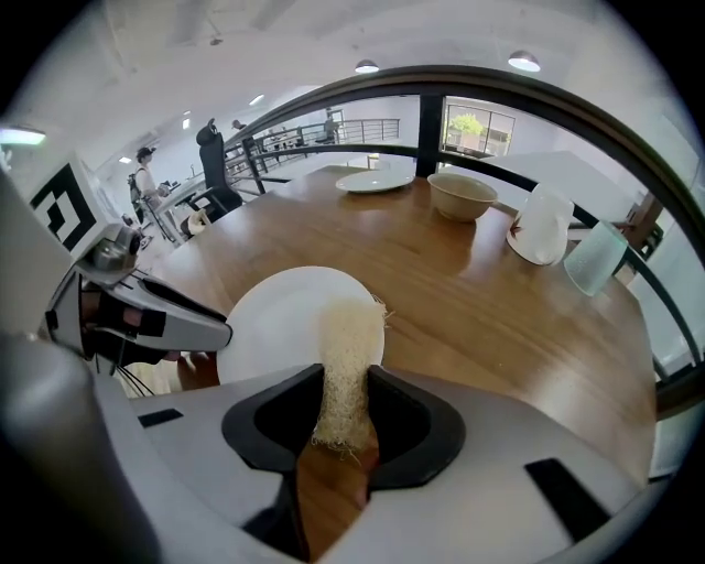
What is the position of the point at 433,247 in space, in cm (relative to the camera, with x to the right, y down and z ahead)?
(10.4, -4.6, 19.9)

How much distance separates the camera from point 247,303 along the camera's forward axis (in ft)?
0.521

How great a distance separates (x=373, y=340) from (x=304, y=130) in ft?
16.101

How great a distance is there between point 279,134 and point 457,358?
4916 mm

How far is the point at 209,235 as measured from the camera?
0.309 metres

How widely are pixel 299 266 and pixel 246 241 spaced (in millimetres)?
140

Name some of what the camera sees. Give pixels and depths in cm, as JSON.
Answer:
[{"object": "plate", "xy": [275, 320], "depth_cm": 15.2}]

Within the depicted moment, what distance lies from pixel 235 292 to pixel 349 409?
0.190 m

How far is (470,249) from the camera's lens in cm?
19.0

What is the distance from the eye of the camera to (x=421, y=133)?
337 millimetres

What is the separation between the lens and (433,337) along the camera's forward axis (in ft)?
0.428

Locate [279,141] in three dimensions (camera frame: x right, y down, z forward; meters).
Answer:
(-1.729, -3.379, 3.087)

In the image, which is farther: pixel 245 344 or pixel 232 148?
pixel 232 148

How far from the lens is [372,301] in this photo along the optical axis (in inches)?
5.87

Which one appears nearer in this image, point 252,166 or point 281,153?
point 281,153

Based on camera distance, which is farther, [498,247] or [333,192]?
[333,192]

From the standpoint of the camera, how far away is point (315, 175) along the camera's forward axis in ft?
1.487

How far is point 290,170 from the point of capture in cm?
313.5
